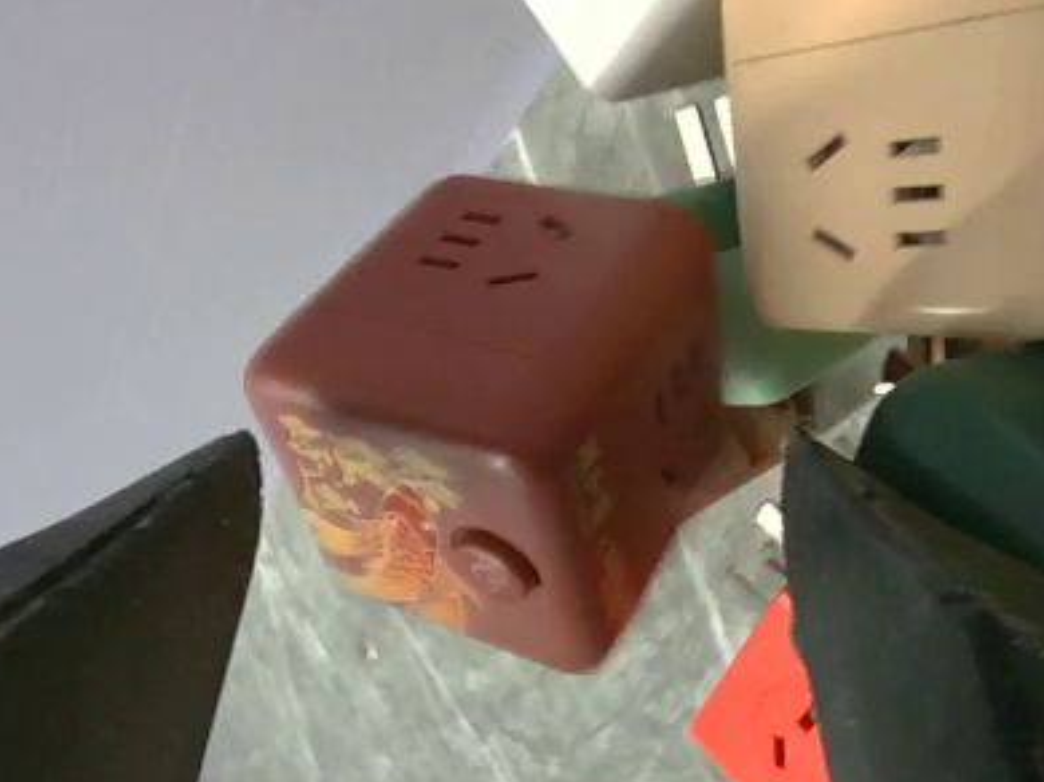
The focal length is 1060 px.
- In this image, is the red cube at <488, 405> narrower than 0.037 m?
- No
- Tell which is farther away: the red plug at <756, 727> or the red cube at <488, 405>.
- It's the red plug.
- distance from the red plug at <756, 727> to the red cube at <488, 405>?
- Best guess: 111 mm.
